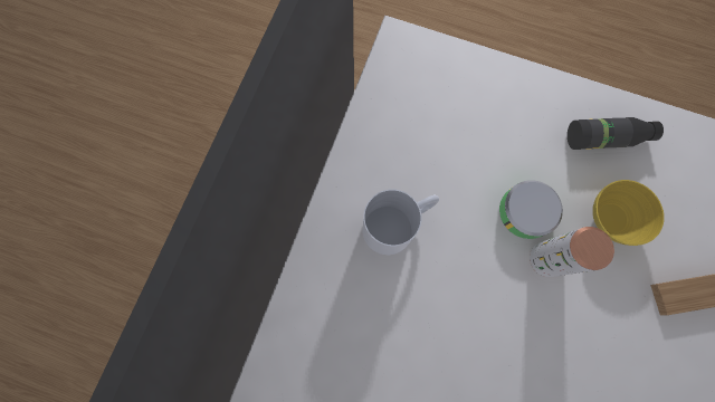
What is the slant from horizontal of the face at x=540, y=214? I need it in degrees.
0
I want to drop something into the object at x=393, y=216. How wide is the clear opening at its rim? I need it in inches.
2.9
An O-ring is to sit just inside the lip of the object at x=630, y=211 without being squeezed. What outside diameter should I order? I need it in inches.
3.7
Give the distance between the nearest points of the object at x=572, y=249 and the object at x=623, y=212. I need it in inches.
1.9
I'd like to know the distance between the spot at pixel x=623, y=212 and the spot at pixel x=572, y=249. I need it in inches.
8.3
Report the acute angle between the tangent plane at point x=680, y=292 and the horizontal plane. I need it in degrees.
0
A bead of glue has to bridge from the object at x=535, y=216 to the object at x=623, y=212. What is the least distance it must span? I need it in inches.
1.6
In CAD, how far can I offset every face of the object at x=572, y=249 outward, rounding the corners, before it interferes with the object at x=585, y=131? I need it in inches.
6.0
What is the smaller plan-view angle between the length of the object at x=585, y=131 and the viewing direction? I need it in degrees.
87
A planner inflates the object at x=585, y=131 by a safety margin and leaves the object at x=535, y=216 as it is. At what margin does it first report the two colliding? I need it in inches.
3.2
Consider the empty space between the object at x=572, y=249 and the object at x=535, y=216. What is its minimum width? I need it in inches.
0.3
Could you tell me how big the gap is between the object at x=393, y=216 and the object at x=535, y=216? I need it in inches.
4.1
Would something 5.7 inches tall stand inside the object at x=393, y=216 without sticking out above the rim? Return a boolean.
false
